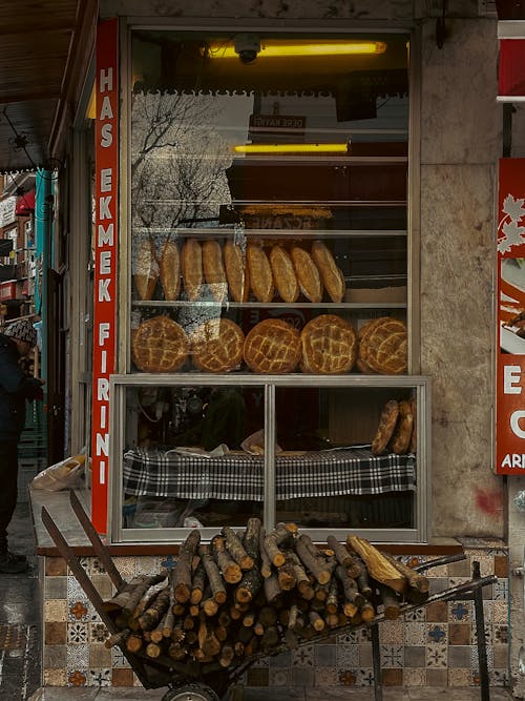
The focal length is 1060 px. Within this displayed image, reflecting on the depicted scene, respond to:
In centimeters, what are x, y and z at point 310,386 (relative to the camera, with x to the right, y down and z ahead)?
(27, 20, 597)

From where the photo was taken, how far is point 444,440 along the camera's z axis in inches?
235

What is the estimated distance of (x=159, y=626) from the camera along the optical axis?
437 centimetres

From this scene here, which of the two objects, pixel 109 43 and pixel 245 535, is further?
pixel 109 43

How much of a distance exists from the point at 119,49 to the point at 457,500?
3192mm

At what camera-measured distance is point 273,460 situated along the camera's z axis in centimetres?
599

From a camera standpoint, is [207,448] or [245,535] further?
[207,448]

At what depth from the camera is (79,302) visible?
9.50 meters

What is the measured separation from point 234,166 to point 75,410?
4513 millimetres

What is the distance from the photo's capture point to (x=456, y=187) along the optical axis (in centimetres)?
595

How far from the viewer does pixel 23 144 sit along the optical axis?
12.0 meters

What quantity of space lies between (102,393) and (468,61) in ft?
9.26

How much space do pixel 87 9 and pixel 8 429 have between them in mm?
3654

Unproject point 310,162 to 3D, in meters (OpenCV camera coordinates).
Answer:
(0.28, -1.10, 6.20)

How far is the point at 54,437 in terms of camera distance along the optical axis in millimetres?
11562

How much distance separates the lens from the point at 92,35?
23.4 ft

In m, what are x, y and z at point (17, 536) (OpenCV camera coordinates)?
(-2.52, 1.91, 10.84)

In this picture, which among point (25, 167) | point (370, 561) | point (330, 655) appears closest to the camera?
point (370, 561)

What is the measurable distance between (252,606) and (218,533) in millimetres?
1511

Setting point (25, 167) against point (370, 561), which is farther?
point (25, 167)

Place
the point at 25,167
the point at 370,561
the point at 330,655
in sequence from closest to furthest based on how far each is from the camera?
the point at 370,561 → the point at 330,655 → the point at 25,167

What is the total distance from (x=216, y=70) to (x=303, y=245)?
44.5 inches

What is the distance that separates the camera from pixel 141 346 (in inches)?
239
